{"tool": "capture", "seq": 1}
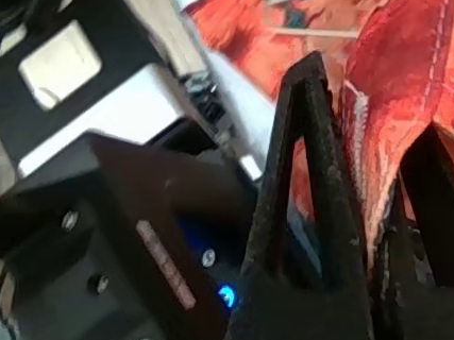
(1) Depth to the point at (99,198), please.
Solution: 288 mm.
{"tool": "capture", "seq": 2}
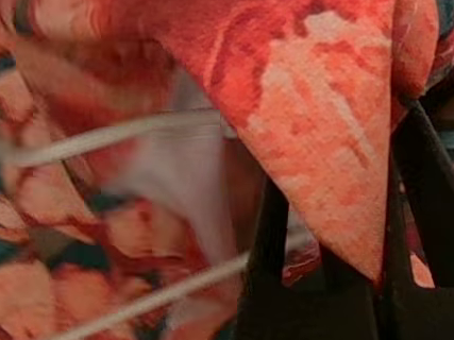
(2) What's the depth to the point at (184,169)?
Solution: 379 mm.
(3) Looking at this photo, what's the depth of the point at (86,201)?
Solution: 394 mm.
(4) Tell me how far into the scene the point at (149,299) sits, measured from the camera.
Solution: 386 mm.
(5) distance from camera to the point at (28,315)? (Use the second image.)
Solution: 403 mm.
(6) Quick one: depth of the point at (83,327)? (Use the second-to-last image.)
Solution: 275 mm.
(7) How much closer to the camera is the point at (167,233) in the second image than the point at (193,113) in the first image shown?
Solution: 164 mm.
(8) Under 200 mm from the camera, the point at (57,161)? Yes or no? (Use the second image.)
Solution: No.
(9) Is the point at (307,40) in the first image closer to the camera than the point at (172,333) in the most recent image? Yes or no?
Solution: No.
